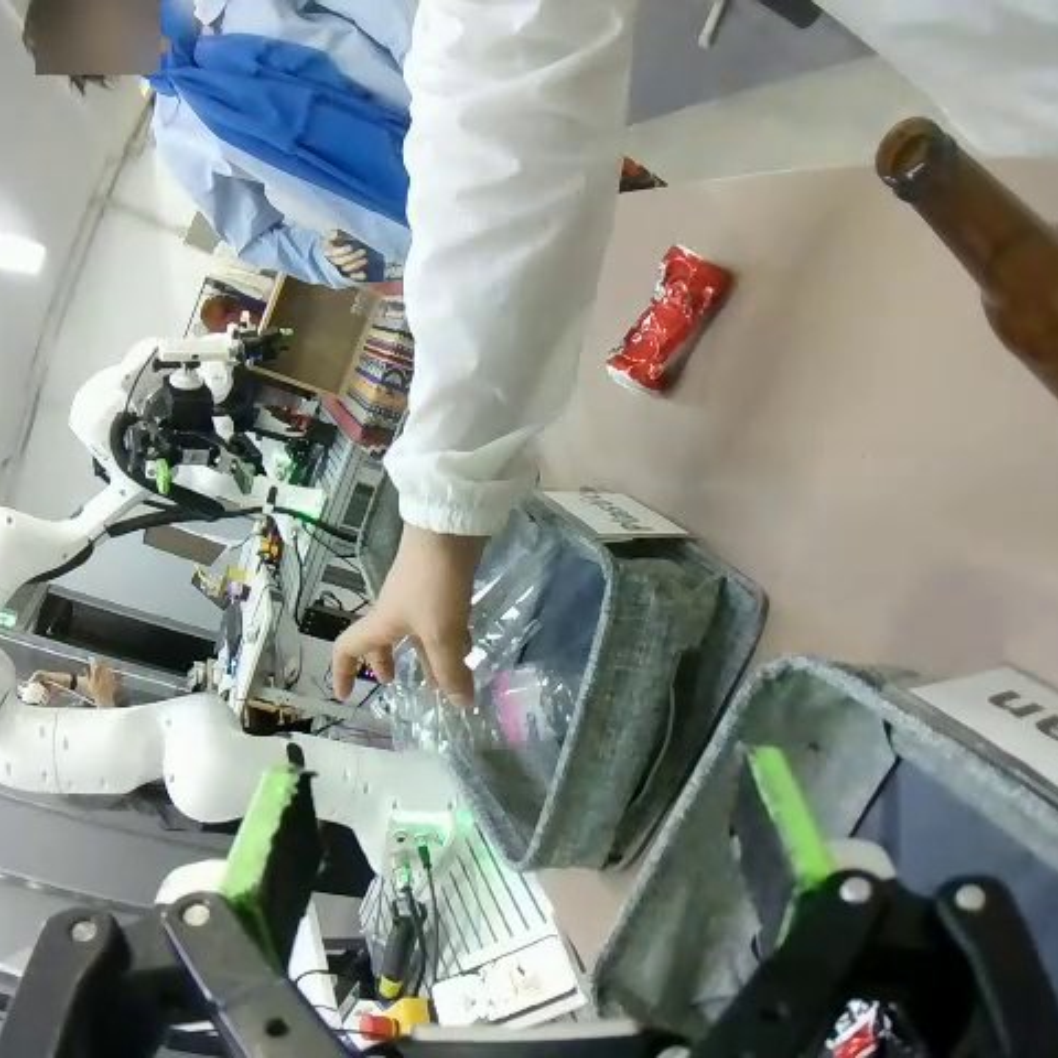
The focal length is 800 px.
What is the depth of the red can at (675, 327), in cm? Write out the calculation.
Real size ≈ 4.8 cm
Endpoints: (645, 310), (697, 339)
Size in the image = √((697 − 645)² + (339 − 310)²) = 60 px
Distance = focal length × real size / size in the image = 800 × 4.8 / 60 = 64.0 cm
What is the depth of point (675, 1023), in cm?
37.2
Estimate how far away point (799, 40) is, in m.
1.93
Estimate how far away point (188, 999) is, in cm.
9.2
